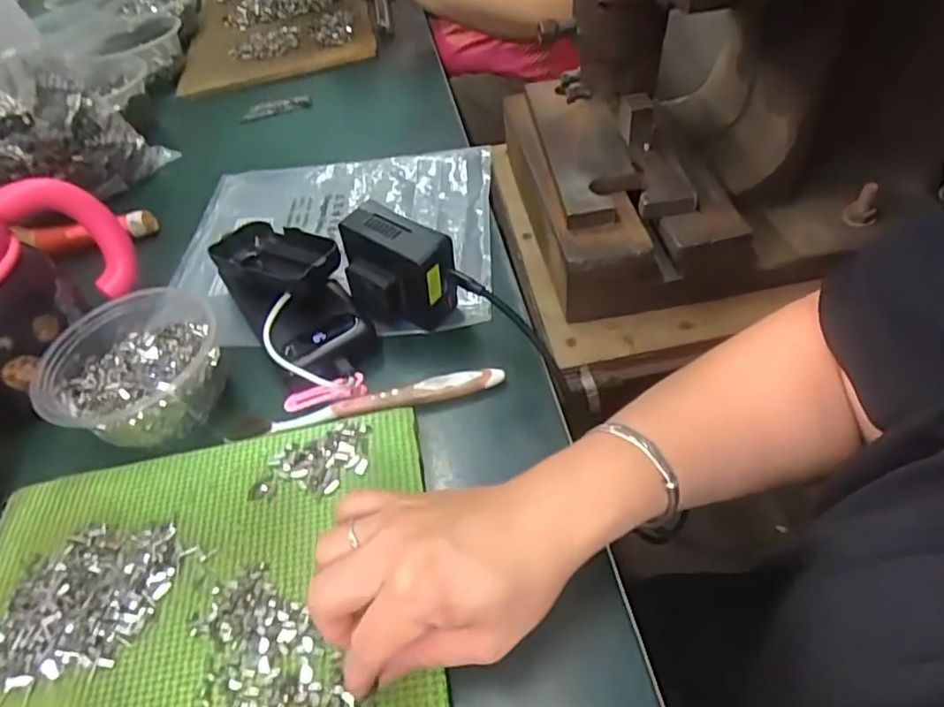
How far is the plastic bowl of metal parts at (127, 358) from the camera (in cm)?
40.8
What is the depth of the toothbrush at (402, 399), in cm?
39.9
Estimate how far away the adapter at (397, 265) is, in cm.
42.8
